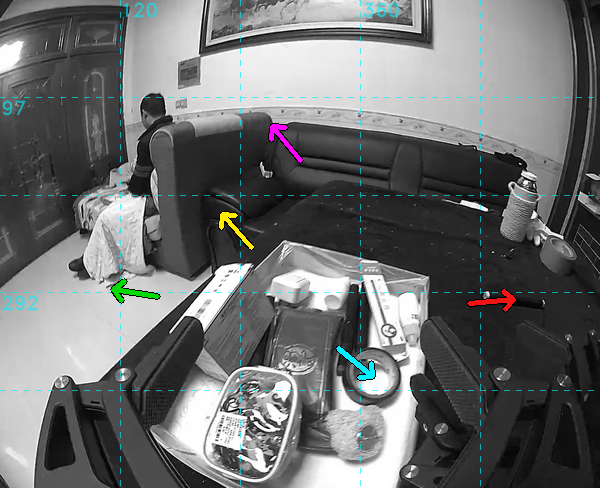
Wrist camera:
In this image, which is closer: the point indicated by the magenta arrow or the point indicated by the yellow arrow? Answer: The point indicated by the yellow arrow
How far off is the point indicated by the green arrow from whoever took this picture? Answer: 1343 mm
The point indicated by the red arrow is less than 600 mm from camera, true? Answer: Yes
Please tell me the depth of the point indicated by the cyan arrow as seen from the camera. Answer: 236 mm
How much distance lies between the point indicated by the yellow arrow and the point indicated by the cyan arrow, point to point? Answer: 1250 mm
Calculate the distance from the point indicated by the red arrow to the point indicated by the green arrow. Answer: 1899 mm
